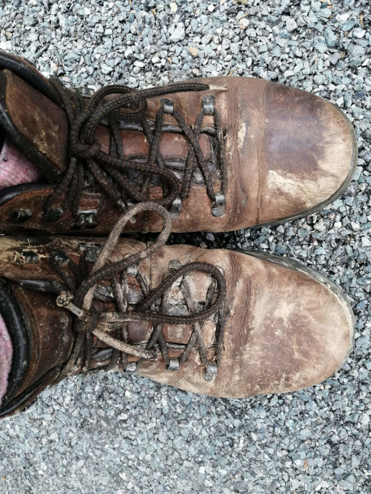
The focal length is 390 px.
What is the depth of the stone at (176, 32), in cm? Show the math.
Edges: (182, 22), (171, 42)
Physical size ≈ 1.9 cm
Size in the image = √((182 - 171)² + (42 - 22)²) = 23 px
Depth = focal length · physical size / size in the image = 390 · 1.9 / 23 = 32.2 cm
